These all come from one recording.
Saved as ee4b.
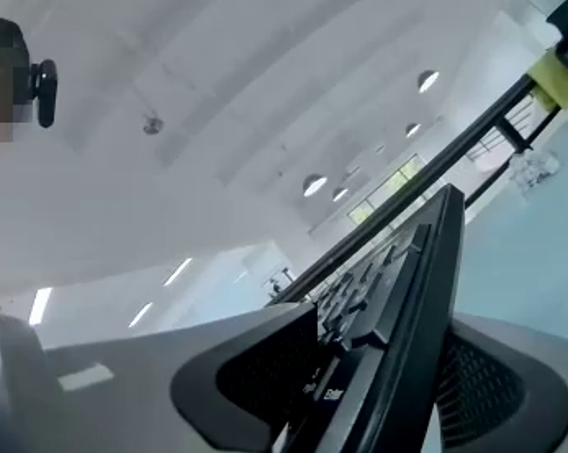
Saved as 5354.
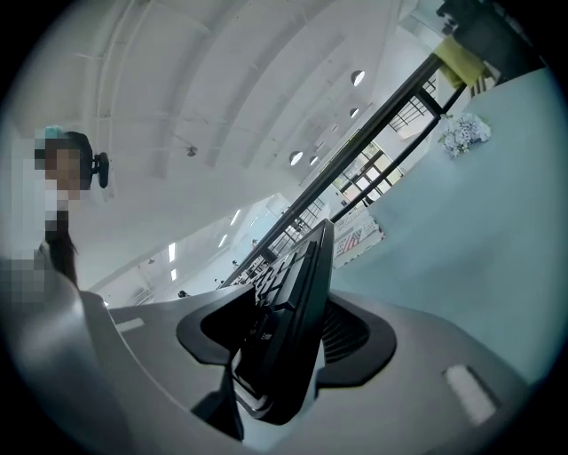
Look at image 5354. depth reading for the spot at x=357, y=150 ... 0.5 meters.
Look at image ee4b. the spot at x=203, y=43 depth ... 2.3 meters.
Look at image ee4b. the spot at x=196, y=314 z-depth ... 6.1 meters.
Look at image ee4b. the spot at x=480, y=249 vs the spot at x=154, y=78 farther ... The spot at x=154, y=78.
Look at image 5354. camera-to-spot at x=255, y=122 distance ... 3.0 meters.
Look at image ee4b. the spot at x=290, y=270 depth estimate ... 5.6 meters.
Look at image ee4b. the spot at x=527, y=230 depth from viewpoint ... 0.3 meters.
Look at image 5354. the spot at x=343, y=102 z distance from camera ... 3.9 meters.
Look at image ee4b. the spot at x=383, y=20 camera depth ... 3.0 meters.
